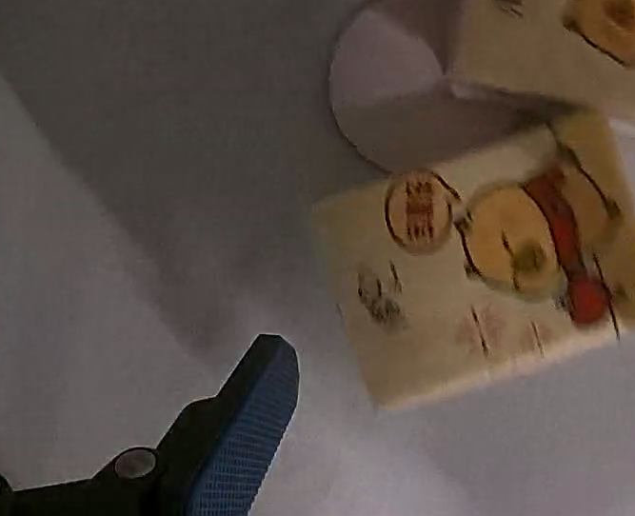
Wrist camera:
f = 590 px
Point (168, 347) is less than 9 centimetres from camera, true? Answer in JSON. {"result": false}
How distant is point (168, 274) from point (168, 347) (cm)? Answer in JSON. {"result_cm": 1.6}
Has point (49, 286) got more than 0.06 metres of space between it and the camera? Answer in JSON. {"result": true}
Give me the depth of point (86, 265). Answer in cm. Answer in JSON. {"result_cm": 14.0}
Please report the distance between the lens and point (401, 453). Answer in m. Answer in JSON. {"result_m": 0.119}
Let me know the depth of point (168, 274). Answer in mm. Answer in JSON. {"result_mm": 133}
